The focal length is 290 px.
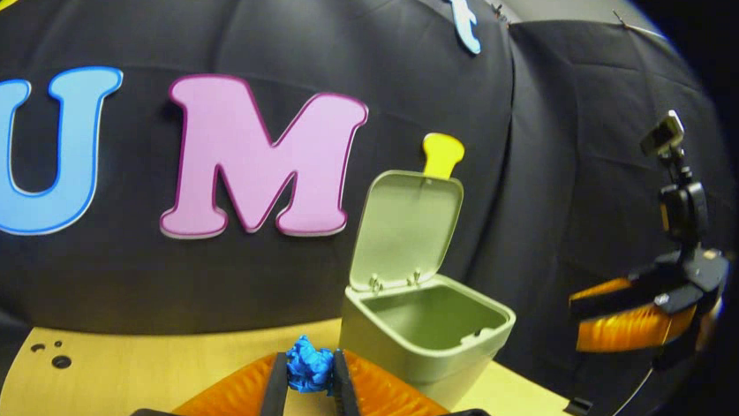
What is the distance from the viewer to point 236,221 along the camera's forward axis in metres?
0.426

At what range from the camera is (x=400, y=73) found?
1.789 ft

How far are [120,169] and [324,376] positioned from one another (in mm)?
405

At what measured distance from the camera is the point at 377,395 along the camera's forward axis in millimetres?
88

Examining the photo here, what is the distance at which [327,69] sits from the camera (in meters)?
0.441

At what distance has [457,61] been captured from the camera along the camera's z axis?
66.2 cm

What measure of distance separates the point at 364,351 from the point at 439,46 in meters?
0.769

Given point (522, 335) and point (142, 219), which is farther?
point (522, 335)

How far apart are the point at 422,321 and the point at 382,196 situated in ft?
0.990

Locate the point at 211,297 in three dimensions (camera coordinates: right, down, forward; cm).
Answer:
(-29.9, 19.7, 45.8)

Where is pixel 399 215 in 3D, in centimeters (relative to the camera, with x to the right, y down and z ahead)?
(4.5, 1.3, 41.4)

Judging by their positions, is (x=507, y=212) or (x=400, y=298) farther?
(x=507, y=212)

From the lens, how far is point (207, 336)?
498mm

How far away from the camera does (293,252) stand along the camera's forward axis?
20.47 inches

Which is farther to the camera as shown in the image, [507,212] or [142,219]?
[507,212]

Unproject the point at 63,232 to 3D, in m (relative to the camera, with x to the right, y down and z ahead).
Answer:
(-0.461, 0.033, 0.237)

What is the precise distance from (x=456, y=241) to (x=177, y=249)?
2.488ft

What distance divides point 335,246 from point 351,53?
1.449 ft

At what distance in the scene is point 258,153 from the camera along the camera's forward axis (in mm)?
404

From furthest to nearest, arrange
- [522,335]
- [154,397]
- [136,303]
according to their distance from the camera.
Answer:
[522,335]
[136,303]
[154,397]

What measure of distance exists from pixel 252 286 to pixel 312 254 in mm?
143

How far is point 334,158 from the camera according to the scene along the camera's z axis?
0.491m

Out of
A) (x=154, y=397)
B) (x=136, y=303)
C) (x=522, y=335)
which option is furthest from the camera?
(x=522, y=335)
